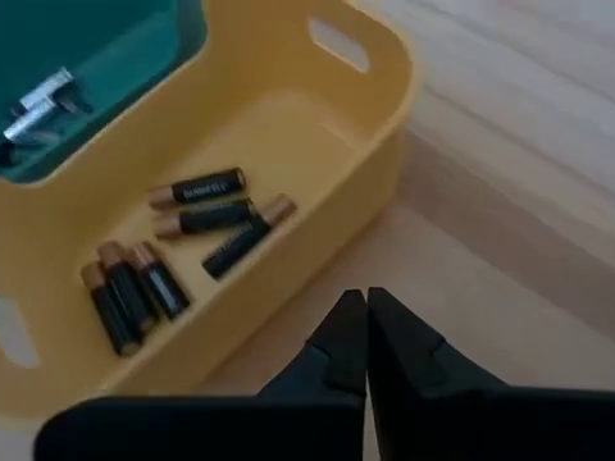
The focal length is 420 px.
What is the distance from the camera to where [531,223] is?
151mm

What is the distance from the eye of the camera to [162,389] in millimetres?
135

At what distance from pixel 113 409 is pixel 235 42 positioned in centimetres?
17.4

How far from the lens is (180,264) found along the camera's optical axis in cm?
18.0

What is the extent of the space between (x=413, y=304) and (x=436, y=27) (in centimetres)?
13.8

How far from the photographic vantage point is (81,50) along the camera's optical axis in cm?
24.8

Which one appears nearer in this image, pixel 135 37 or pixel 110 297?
pixel 110 297

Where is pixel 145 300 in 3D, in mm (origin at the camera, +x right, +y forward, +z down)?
(-65, 170, 28)

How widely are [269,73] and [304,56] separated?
0.022 metres

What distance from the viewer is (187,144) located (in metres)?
0.193

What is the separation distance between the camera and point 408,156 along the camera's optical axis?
0.176 m

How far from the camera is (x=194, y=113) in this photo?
0.615 ft

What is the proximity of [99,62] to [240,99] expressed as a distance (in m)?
0.114

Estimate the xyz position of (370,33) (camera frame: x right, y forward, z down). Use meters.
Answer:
(0.021, 0.139, -0.066)

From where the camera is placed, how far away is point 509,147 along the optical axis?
0.165 meters

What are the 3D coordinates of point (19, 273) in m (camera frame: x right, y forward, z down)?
(-0.108, 0.158, 0.016)

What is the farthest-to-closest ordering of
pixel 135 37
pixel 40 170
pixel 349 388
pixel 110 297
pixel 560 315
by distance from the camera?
1. pixel 135 37
2. pixel 40 170
3. pixel 110 297
4. pixel 560 315
5. pixel 349 388

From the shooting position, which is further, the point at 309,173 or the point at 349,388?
the point at 309,173

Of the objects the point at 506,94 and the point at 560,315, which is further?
the point at 506,94

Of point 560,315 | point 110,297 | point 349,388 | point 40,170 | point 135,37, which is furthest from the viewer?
point 135,37

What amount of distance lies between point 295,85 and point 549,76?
0.110 m

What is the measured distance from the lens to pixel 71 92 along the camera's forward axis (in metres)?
0.241

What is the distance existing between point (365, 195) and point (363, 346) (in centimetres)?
7.7
